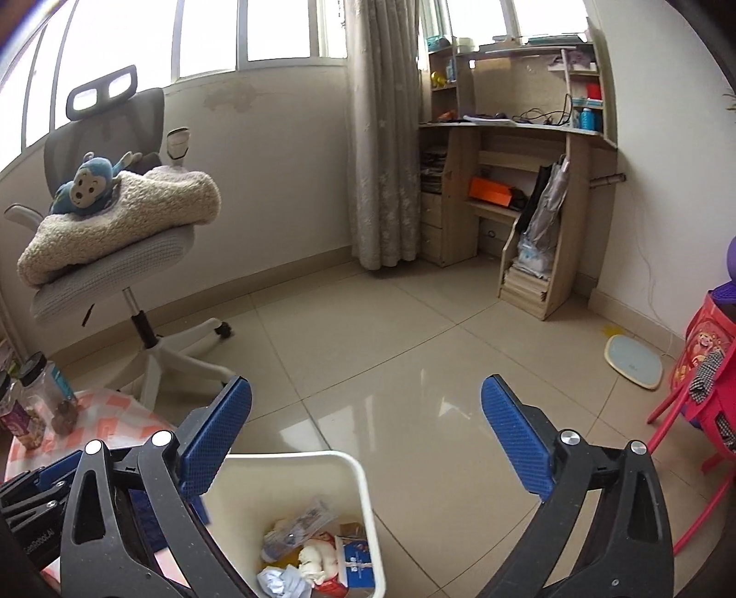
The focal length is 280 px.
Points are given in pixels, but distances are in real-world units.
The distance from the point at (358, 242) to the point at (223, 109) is 90 centimetres.
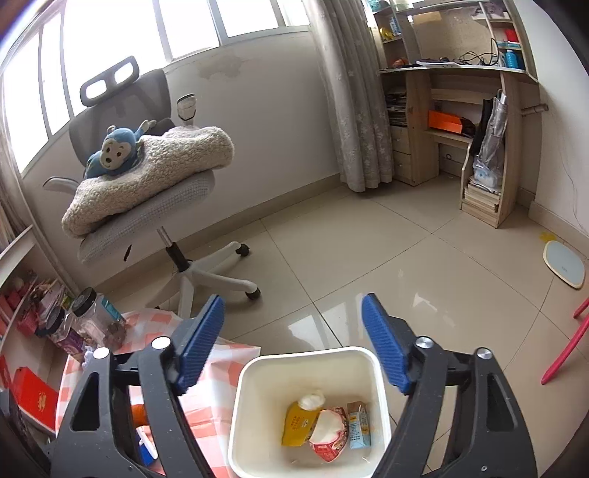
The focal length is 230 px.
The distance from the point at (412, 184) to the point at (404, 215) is 35 centimetres.
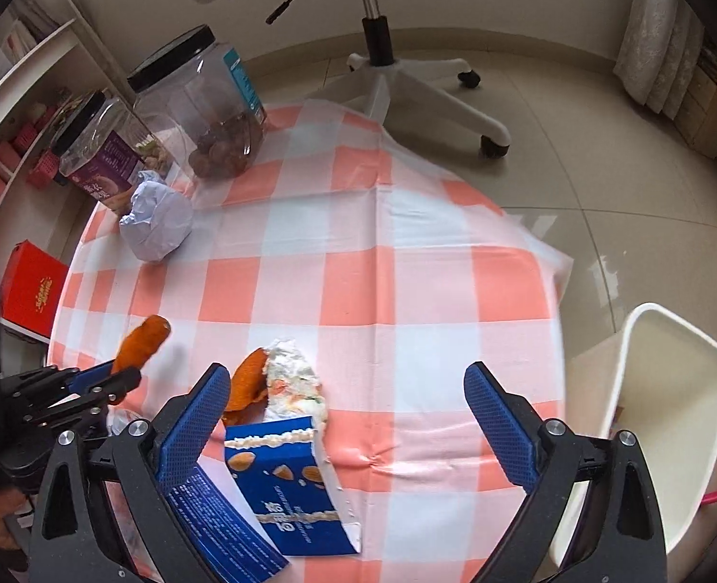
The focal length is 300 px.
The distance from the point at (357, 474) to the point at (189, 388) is 15 centimetres.
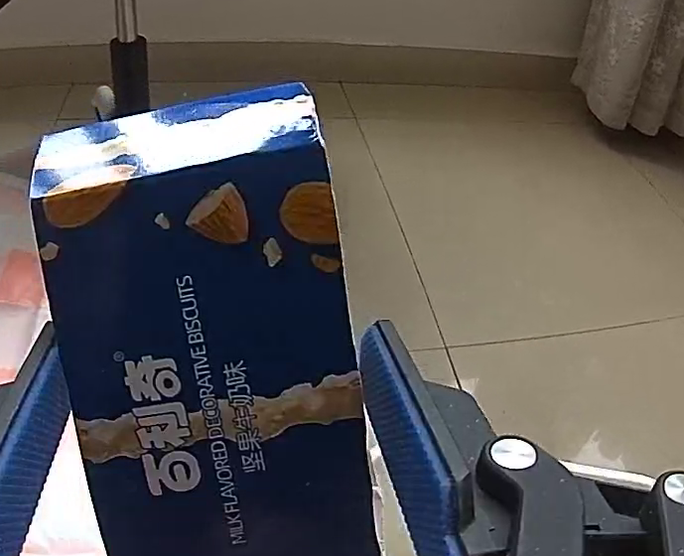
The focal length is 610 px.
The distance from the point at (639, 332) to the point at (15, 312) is 82 centimetres.
